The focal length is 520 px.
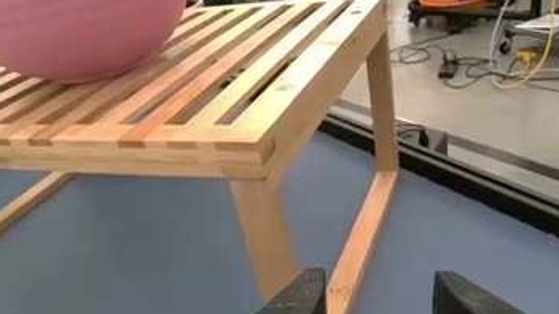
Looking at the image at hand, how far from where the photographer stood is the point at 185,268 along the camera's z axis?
43.2cm

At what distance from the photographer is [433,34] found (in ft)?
10.740

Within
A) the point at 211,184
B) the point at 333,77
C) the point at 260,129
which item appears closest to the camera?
the point at 260,129

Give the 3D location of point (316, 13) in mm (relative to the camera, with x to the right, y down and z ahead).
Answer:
(28, -106, 392)

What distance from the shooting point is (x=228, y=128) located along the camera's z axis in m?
0.236

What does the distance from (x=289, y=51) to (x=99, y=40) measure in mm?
107

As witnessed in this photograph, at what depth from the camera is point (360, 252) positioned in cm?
39.0

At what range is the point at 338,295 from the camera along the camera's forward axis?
0.354m

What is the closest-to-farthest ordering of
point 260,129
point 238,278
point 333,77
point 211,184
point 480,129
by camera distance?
point 260,129 → point 333,77 → point 238,278 → point 211,184 → point 480,129

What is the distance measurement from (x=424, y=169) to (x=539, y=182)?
1.425 m

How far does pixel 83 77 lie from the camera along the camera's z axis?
0.326 meters

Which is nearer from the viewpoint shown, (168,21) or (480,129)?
(168,21)

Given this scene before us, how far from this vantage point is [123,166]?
0.252m

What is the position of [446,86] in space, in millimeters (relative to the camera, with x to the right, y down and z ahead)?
(844, -352, 2552)

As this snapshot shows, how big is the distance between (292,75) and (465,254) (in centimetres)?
20.5

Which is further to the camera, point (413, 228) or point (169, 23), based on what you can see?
point (413, 228)

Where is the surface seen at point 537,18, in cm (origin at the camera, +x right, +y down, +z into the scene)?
(139.6, -75.1, 270.7)

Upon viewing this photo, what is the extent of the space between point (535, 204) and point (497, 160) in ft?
5.168

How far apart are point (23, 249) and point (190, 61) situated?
0.290m

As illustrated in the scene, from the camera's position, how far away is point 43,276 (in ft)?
1.503

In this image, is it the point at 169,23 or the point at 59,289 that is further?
the point at 59,289

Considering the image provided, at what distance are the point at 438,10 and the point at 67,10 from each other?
3.003 m

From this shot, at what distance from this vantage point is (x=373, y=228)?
1.356 ft
